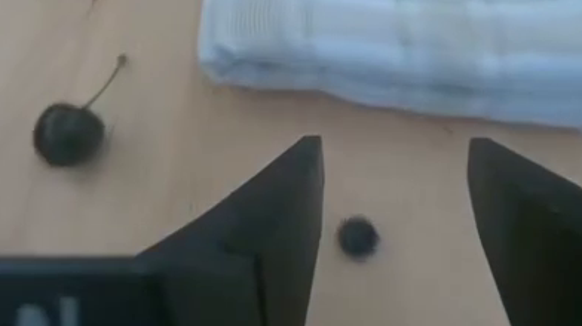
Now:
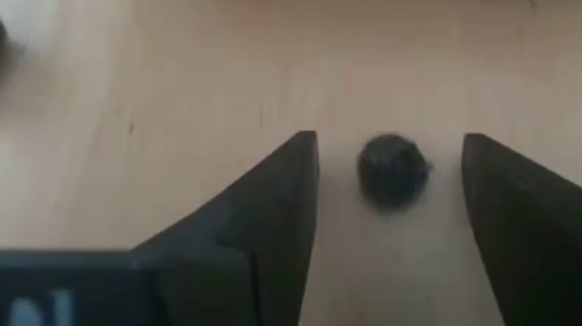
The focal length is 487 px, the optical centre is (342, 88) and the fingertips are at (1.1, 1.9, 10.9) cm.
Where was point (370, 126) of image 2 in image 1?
[345, 207]
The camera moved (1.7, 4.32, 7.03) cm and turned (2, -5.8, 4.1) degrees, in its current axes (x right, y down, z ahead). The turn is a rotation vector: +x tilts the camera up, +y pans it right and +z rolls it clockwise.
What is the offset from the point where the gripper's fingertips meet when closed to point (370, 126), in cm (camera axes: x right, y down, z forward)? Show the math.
Match in image 1: (345, 207)
Lens distortion: small
With the camera's turn undone = (345, 207) rotated by (-2, 5.8, -4.1) degrees = (404, 224)
Parallax in y = 224 - 126 = 98 px
Pixels from centre = 224 - 88 = 136 px
Depth = (focal length · move down - pixels from centre · move ahead) / parallax = (487 · 4.32 - 136 · 7.03) / 98 = (2103.84 - 956.08) / 98 = 1147.76 / 98 = 11.7 cm
Right of the camera = (x - centre x) · depth / focal length = (370 - 342) · 11.7 / 487 = 0.7 cm
Down from the camera = (y - centre y) · depth / focal length = (126 - 88) · 11.7 / 487 = 0.9 cm
Offset = (right, down, depth) - fingertips = (0.7, 0.9, 11.7) - (1.1, 1.9, 10.9) = (-0.4, -1.0, 0.8) cm
Is that point where the fingertips would close? maybe
